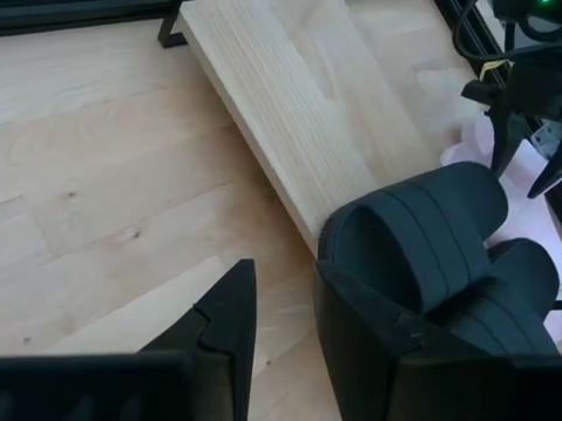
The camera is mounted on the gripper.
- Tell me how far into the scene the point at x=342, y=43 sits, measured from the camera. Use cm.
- 37.7 centimeters
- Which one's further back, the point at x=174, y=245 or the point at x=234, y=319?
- the point at x=174, y=245
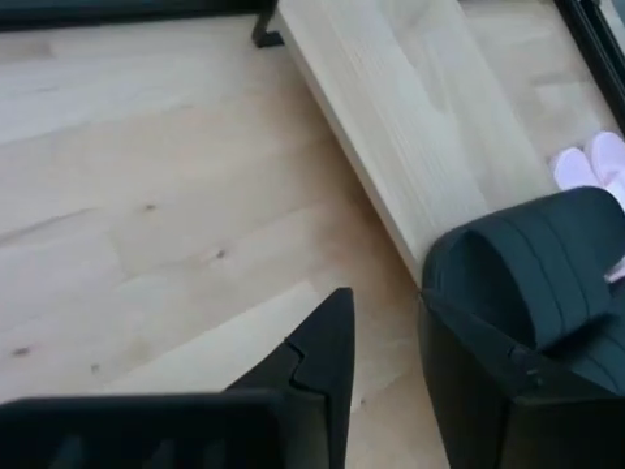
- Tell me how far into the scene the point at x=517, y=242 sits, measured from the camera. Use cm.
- 25.6 centimeters
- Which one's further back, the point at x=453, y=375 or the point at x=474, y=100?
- the point at x=474, y=100
